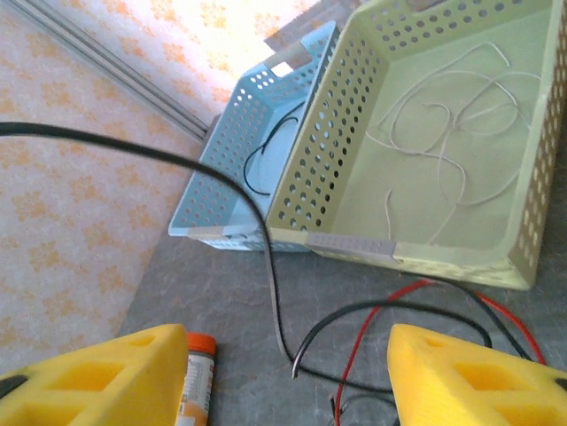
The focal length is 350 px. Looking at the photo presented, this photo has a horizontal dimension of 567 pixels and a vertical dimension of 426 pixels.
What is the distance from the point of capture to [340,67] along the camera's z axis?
38.8 centimetres

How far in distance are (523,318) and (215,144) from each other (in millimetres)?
438

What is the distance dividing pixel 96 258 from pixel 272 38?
1.759 feet

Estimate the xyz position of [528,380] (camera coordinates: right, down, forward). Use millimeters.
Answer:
(44, 31, 63)

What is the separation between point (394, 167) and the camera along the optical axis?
35.4cm

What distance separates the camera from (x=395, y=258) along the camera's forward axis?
21.6 centimetres

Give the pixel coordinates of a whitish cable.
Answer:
(443, 143)

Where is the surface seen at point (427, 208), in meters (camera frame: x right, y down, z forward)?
(0.124, -0.002, 0.305)

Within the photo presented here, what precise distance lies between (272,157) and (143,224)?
386 millimetres

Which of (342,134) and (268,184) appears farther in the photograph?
(268,184)

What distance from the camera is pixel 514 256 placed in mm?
186

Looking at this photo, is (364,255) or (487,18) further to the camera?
(487,18)

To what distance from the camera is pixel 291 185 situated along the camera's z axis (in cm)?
34.8

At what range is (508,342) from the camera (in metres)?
0.223

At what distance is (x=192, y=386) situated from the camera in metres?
0.361

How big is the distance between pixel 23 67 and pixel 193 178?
435 mm

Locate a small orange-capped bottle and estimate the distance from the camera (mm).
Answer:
[197,382], 365 mm

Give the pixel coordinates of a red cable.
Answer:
(354, 347)

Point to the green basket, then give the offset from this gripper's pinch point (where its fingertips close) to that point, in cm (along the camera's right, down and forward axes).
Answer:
(337, 151), offset (5.5, -10.0, 29.0)

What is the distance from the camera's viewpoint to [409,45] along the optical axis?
0.408m

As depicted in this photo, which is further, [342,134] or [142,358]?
[342,134]
